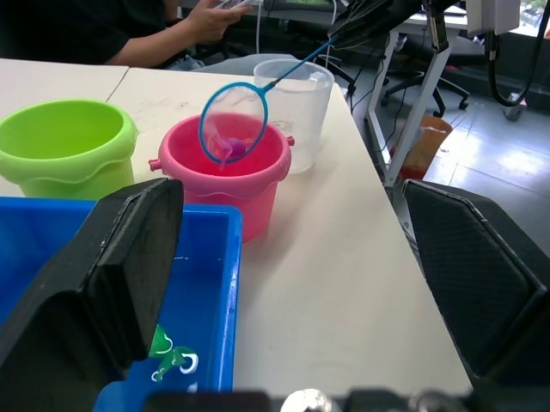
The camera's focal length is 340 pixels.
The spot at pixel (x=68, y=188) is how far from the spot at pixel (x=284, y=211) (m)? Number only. 0.203
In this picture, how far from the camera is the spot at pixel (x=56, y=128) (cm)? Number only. 32.2
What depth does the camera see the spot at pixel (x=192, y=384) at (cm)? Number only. 20.8
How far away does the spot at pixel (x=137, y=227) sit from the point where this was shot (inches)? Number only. 2.5
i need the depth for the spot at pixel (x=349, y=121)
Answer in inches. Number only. 21.0
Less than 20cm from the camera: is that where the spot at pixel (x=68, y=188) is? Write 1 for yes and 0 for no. 0
